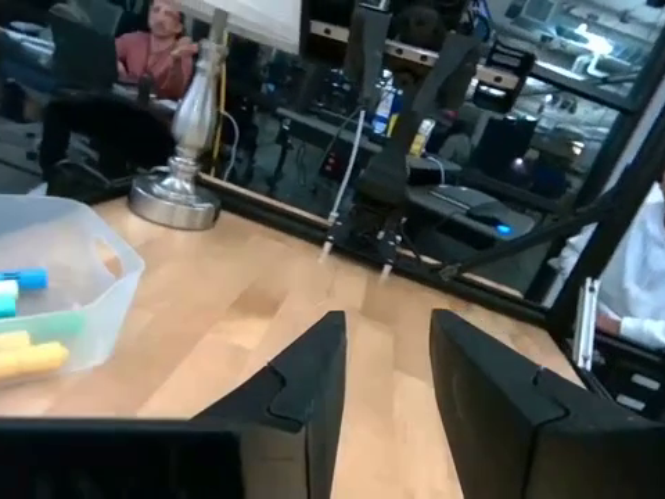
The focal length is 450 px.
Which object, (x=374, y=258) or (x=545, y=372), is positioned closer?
(x=545, y=372)

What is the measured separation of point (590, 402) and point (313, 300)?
504 mm

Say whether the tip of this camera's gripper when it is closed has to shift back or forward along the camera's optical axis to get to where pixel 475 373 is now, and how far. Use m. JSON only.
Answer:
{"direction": "back", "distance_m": 0.033}

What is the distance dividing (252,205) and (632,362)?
691mm

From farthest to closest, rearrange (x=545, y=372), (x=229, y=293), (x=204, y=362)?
1. (x=229, y=293)
2. (x=204, y=362)
3. (x=545, y=372)

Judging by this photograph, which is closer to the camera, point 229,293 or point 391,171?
point 229,293

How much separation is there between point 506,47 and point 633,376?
656 mm

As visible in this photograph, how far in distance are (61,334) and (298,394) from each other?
0.30 metres

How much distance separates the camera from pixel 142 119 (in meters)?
2.22

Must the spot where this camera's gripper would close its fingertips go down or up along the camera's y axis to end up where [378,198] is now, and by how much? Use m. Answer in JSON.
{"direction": "up", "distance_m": 0.101}

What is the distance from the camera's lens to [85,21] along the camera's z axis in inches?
80.90

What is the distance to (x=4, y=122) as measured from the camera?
3096 millimetres

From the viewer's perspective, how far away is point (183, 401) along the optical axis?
332mm

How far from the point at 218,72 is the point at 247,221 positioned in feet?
0.79

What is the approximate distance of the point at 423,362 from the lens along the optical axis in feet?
1.66

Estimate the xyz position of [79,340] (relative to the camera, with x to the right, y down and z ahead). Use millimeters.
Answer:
(-178, 64, 316)

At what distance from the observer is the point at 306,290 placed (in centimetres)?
58.1

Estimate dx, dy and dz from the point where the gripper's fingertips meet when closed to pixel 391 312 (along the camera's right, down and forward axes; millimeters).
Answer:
(67, 65, 494)

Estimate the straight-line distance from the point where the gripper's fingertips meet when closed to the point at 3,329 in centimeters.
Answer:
26.9

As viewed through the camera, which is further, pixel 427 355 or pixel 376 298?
pixel 376 298

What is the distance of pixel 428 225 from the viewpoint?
3.786 ft

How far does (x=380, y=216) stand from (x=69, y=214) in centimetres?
47.2

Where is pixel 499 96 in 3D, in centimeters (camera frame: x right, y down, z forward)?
(13.4, -12.3, 35.8)

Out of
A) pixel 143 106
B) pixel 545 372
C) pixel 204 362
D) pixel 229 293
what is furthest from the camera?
pixel 143 106

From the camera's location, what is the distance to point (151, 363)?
35.8cm

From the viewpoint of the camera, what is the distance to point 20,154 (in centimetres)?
297.6

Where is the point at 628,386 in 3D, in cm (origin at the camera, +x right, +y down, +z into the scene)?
(50.0, 23.1, 74.0)
